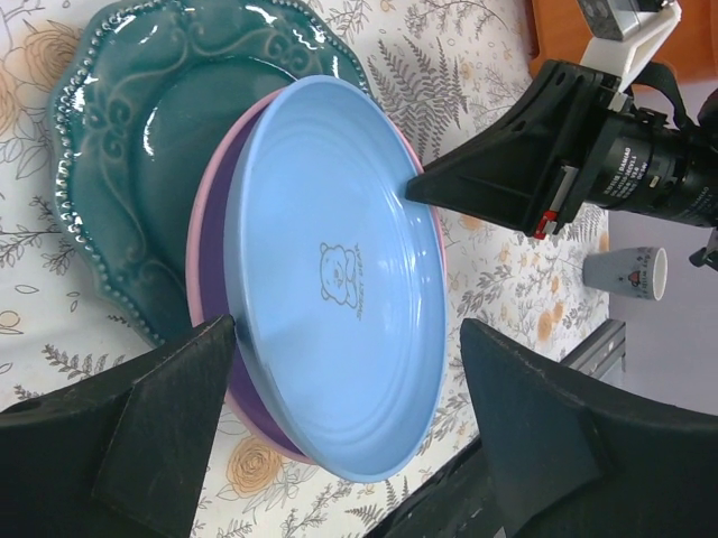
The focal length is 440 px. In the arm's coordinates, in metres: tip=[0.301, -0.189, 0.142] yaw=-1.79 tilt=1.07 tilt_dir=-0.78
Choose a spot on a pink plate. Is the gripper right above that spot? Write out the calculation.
Pink plate: pixel (208, 219)
Going straight down, the gripper lands at: (262, 311)
Offset right in the image ≈ -0.026 m
Offset up in the image ≈ 0.037 m
Image right, in the arm's axes = (cos(yaw), sin(yaw)) = (cos(-1.79), sin(-1.79)) = (-0.217, -0.976)
Image up, in the arm's axes = (-sin(yaw), cos(yaw)) = (0.976, -0.217)
Move = offset right × image right + offset up × image up = -0.026 × (-0.217, -0.976) + 0.037 × (0.976, -0.217) = (0.042, 0.017) m
Goal = tip + move = (0.301, -0.189) + (0.042, 0.017) = (0.343, -0.172) m
Length of the move = √(0.042² + 0.017²) = 0.045 m
Lined up (within 0.02 m)? 0.045 ≥ 0.02, so no
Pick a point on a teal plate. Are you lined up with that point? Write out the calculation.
Teal plate: pixel (135, 146)
Going straight down, the gripper lands at: (262, 311)
Offset right in the image ≈ -0.032 m
Offset up in the image ≈ 0.075 m
Image right, in the arm's axes = (cos(yaw), sin(yaw)) = (cos(-1.79), sin(-1.79)) = (-0.217, -0.976)
Image up, in the arm's axes = (-sin(yaw), cos(yaw)) = (0.976, -0.217)
Move = offset right × image right + offset up × image up = -0.032 × (-0.217, -0.976) + 0.075 × (0.976, -0.217) = (0.080, 0.015) m
Goal = tip + move = (0.301, -0.189) + (0.080, 0.015) = (0.381, -0.174) m
Length of the move = √(0.080² + 0.015²) = 0.081 m
Lined up (within 0.02 m)? 0.081 ≥ 0.02, so no
